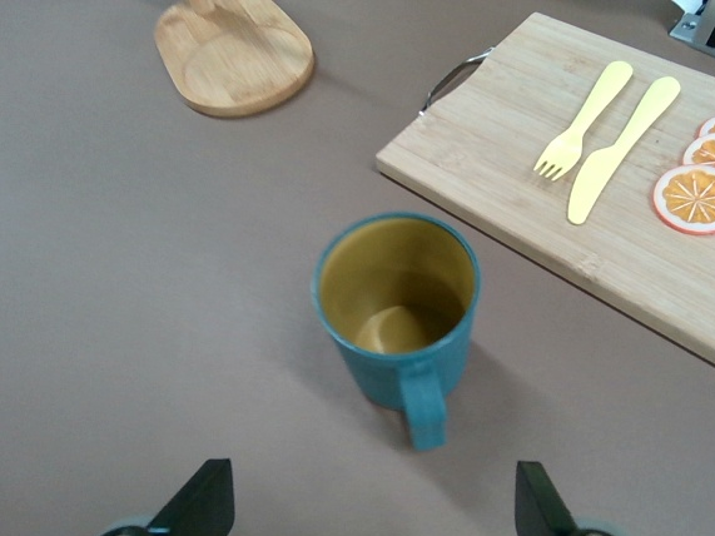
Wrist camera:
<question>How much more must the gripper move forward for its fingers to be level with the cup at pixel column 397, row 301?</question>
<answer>The cup at pixel column 397, row 301: 6.6 inches.</answer>
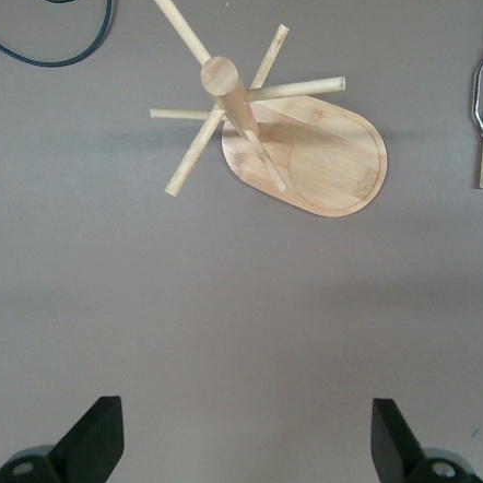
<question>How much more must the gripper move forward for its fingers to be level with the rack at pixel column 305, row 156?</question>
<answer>The rack at pixel column 305, row 156: 15.9 inches.</answer>
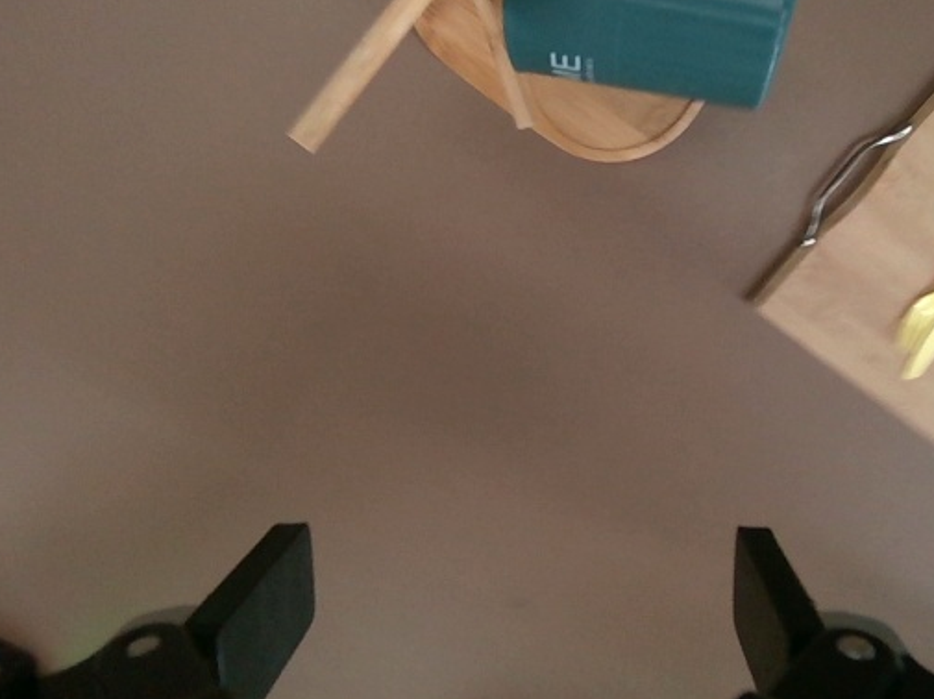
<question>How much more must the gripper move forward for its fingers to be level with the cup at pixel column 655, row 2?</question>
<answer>The cup at pixel column 655, row 2: 3.2 inches.</answer>
